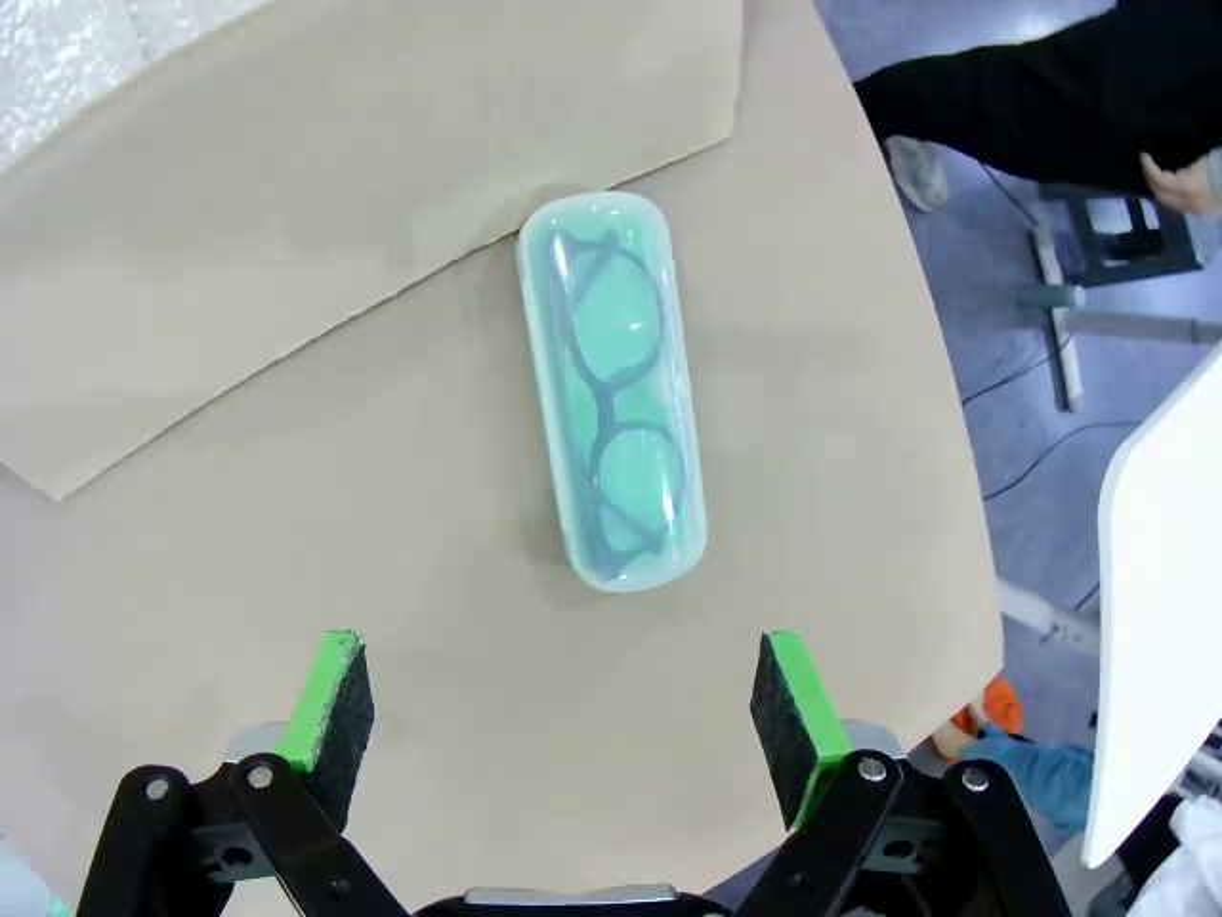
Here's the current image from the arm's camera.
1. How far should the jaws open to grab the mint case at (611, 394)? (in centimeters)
Around 6.2 centimetres
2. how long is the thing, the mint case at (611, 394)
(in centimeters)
Around 16.1 centimetres
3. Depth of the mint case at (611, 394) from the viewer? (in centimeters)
Around 26.8 centimetres
